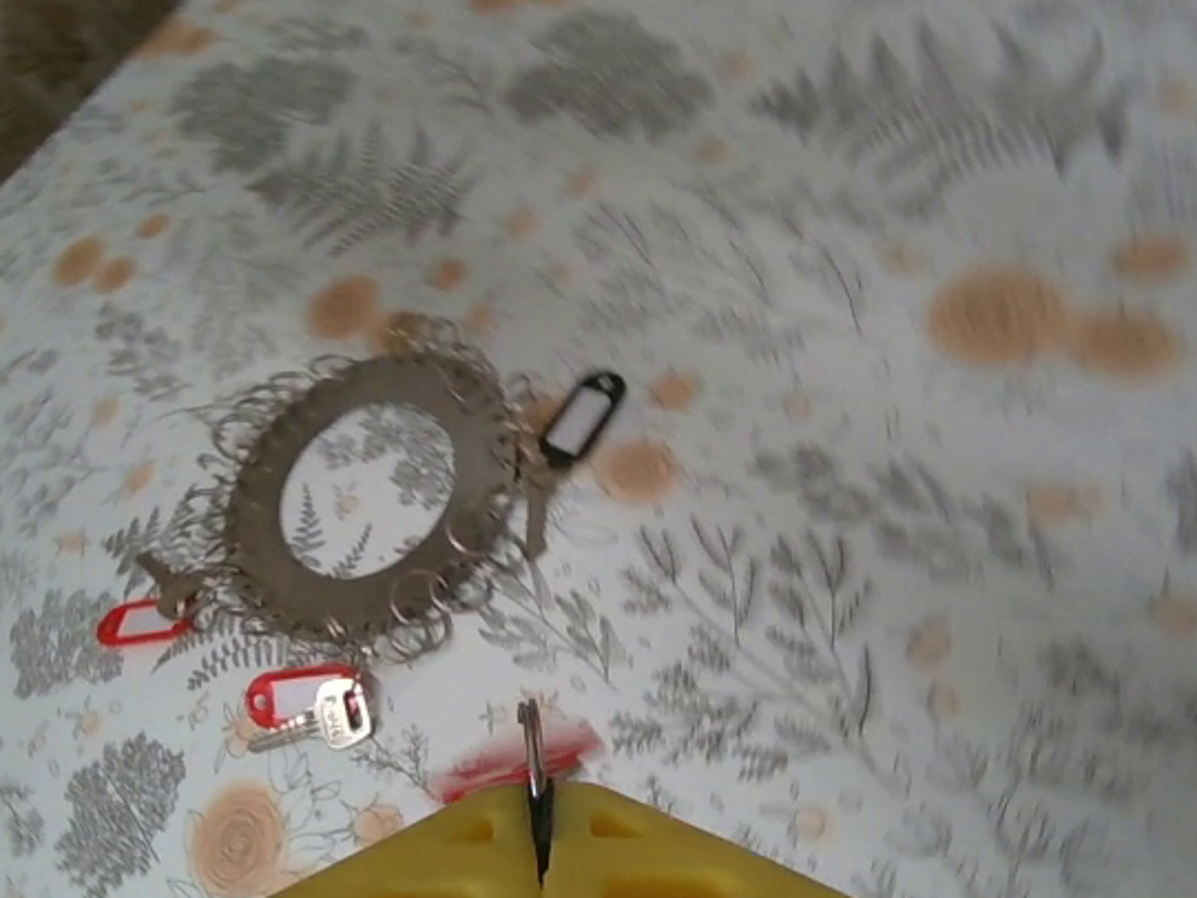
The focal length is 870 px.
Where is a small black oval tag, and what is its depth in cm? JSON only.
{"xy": [583, 414], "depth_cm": 35.3}
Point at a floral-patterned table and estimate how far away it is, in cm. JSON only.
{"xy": [965, 547], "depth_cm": 28.3}
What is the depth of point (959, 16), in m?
0.391
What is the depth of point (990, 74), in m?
0.370
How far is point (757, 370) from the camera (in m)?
0.339
